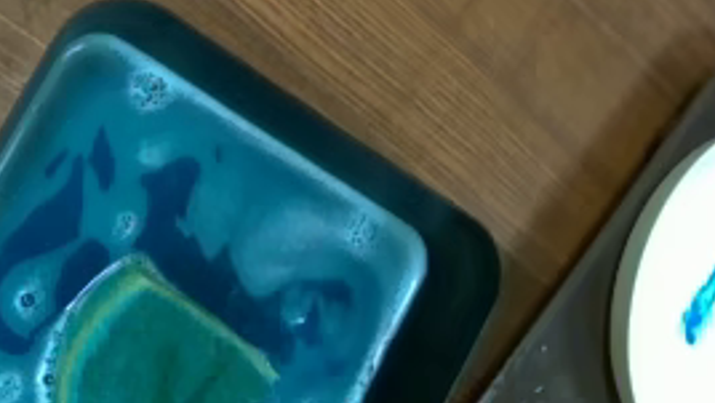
Looking at this photo, what's the depth of point (x=201, y=158)? Round it.

0.31 meters

Find the distance between point (x=310, y=337) and the camera. Round it.

0.34 meters

For point (x=116, y=209) and point (x=481, y=222), which is farther from the camera?

Point (x=481, y=222)

Does point (x=540, y=41) appear closer to the camera than point (x=110, y=380) in this picture? (yes/no)

No

